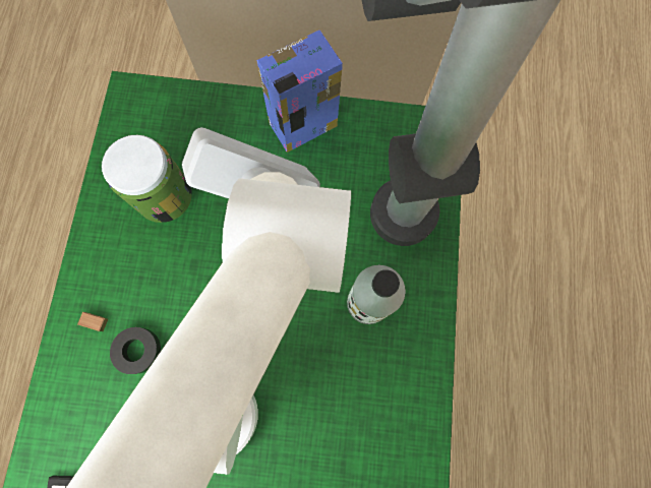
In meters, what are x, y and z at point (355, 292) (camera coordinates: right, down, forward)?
(0.037, 0.060, 0.567)

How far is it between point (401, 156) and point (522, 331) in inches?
49.28

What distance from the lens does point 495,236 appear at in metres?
1.63

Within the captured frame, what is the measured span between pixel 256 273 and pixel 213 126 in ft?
1.69

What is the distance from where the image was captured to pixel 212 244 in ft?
2.35

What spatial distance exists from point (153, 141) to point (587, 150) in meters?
1.66

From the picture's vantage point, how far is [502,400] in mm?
1491

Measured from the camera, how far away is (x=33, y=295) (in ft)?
5.07

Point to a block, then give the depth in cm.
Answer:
(93, 321), 66.9 cm

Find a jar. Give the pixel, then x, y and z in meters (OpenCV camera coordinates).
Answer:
(146, 178), at (-0.235, -0.086, 0.601)

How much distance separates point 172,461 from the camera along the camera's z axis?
24.4 cm

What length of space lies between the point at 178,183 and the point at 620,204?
1.64m

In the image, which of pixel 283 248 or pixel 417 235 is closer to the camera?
pixel 283 248

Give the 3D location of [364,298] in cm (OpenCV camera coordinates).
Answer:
(4.7, 6.6, 55.2)

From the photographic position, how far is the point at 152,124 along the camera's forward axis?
30.12 inches

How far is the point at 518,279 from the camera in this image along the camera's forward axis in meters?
1.59

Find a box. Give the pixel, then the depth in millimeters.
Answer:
[301,89], 611 millimeters

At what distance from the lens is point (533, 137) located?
1.73 metres

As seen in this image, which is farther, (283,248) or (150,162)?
(150,162)

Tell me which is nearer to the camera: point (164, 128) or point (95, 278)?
point (95, 278)

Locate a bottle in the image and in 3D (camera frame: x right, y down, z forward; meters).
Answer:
(375,294), at (0.059, 0.059, 0.534)
